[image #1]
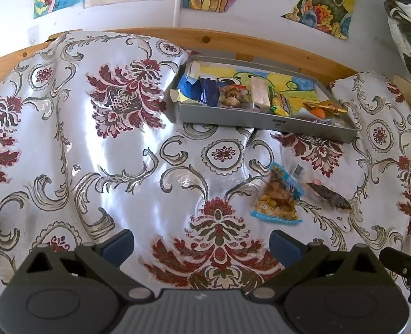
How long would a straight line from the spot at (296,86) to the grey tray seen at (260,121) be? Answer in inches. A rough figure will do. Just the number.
10
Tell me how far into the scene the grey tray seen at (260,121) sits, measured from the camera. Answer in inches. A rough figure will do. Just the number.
14
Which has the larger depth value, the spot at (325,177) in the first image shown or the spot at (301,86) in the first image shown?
spot at (301,86) in the first image shown
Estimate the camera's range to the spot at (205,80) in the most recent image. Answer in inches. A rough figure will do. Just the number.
17
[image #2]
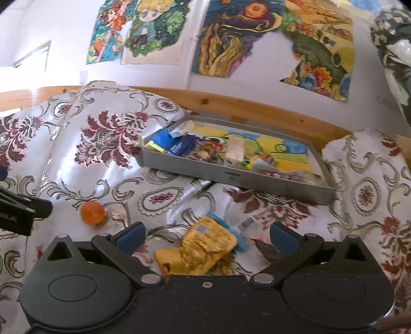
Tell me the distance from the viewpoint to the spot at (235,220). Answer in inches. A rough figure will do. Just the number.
11
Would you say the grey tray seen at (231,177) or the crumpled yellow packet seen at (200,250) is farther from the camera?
grey tray
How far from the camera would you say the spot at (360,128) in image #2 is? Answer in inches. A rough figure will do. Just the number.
19
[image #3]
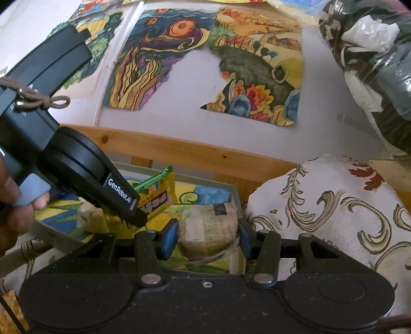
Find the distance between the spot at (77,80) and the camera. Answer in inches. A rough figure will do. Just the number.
18
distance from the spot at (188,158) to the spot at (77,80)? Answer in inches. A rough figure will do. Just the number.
19
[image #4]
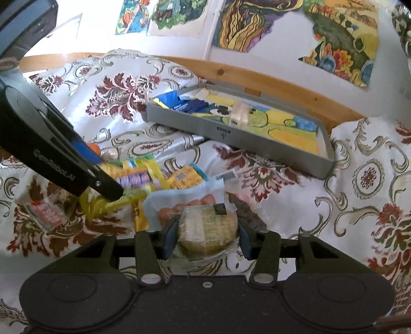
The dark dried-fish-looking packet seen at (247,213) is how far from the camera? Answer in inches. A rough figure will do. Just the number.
9
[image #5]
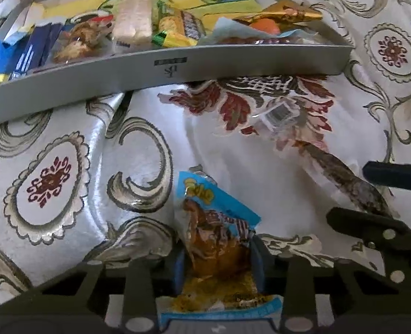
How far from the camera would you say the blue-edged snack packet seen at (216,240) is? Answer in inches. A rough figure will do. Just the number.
5
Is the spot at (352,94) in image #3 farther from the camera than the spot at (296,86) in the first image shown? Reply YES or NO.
NO
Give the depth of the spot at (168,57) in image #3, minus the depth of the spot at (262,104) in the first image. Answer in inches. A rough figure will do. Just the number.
3
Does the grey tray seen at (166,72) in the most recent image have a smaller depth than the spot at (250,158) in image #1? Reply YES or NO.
YES
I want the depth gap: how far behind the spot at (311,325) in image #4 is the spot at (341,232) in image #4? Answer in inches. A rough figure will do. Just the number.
7
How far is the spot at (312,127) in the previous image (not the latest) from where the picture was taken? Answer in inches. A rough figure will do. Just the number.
17
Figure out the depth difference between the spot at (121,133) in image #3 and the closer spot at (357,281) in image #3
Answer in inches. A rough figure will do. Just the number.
14
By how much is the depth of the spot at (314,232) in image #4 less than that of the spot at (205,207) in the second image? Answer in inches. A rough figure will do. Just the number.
3
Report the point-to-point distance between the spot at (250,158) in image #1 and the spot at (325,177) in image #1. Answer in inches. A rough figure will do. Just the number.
5
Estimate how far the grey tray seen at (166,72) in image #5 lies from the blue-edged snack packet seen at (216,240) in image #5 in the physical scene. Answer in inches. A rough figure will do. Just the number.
5
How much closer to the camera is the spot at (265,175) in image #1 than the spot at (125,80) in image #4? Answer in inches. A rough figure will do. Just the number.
4
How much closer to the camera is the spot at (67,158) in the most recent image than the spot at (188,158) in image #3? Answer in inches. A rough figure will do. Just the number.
9
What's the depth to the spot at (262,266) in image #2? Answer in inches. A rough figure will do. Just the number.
9
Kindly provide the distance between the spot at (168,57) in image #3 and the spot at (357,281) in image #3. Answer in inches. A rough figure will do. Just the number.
22
